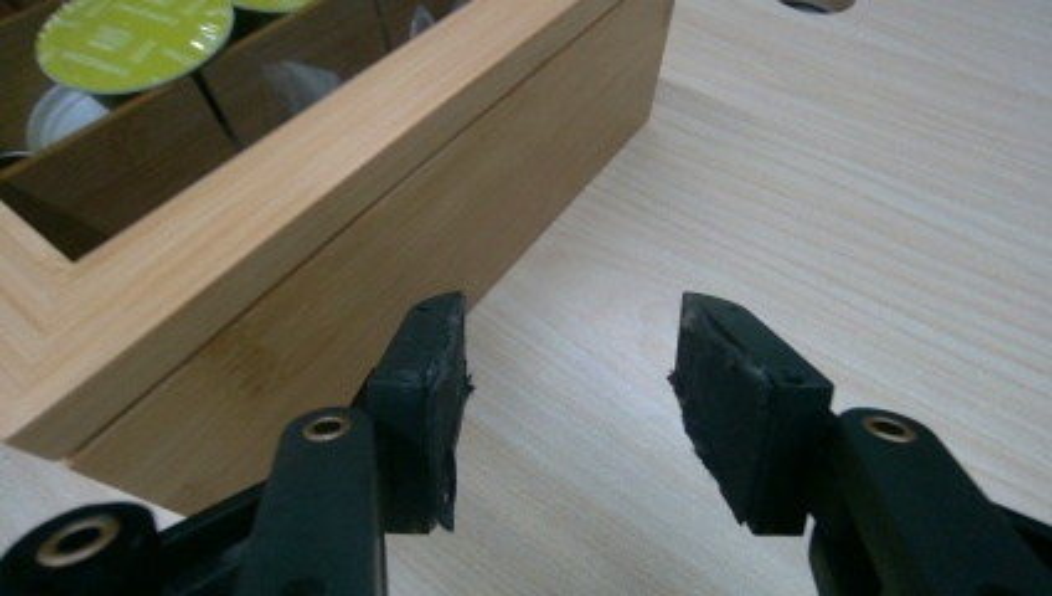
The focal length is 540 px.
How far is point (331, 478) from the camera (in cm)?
5.8
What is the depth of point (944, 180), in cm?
23.2
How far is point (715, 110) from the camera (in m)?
0.260
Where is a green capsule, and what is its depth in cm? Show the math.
Pixel: (132, 38)
Endpoints: (35, 48), (222, 48)
Apparent size = 222 − 35 = 187 px
Physical size ≈ 5.2 cm
Depth = focal length × physical size ÷ apparent size = 540 × 5.2 ÷ 187 = 15.0 cm
